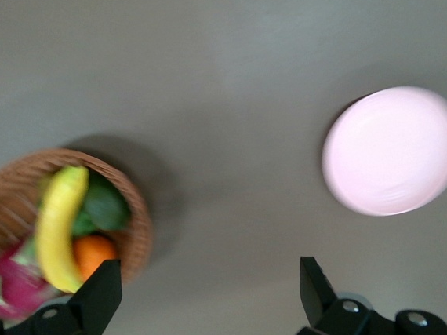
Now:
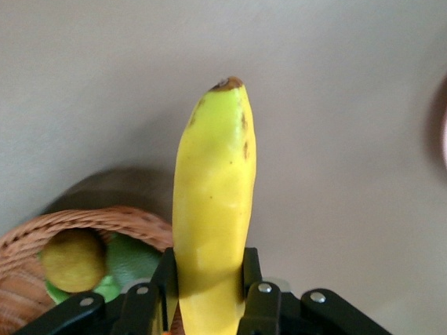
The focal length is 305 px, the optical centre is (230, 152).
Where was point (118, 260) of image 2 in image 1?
[92, 187]
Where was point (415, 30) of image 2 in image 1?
[315, 77]
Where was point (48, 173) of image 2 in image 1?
[60, 127]
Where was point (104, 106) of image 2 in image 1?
[107, 89]
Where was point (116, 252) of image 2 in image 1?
[92, 182]
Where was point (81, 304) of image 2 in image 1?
on the gripper
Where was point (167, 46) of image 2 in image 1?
[154, 59]
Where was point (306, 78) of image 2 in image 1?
[241, 95]
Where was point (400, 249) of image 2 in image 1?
[299, 235]
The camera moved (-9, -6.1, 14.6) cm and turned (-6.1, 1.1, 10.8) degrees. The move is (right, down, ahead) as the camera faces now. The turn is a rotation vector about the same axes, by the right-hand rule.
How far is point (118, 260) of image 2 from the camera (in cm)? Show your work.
Match in image 1: (92, 187)
Lens distortion: small
Corrected for the turn = (92, 187) rotated by (6.1, -1.1, -10.8) degrees = (92, 180)
Parallax in y = 180 - 260 = -80 px
Pixels from centre = 180 - 152 = 28 px
Depth = (focal length * move down - pixels from centre * move ahead) / parallax = (305 * (-6.1) - 28 * 14.6) / (-80) = (-1860.5 - 408.8) / (-80) = -2269.3 / (-80) = 28.4 cm
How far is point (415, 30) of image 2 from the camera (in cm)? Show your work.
Match in image 1: (315, 77)
Lens distortion: small
Corrected for the turn = (315, 77) rotated by (6.1, -1.1, -10.8) degrees = (293, 27)
Parallax in x = 293 - 415 = -122 px
Pixels from centre = 293 - 230 = 63 px
Depth = (focal length * move right - pixels from centre * move ahead) / parallax = (305 * (-9) - 63 * 14.6) / (-122) = (-2745 - 919.8) / (-122) = -3664.8 / (-122) = 30.0 cm
